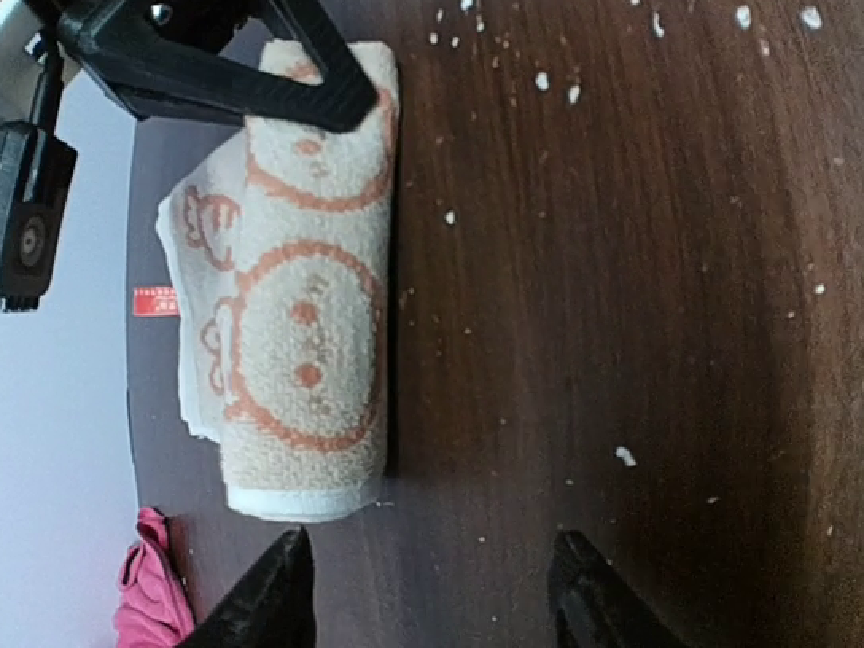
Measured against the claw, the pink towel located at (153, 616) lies left.
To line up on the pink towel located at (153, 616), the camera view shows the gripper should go down.
